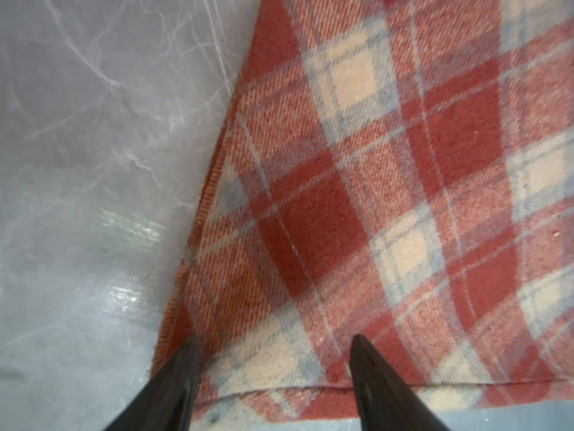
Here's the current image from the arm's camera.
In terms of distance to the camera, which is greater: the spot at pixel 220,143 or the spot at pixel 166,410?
The spot at pixel 220,143.
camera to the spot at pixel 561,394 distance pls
Approx. 8.0 inches.
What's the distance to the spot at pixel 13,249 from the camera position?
Approx. 3.9 inches.
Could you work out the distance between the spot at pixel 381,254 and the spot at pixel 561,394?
Approx. 8.4 inches.
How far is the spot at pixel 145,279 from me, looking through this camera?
Approx. 4.6 inches.
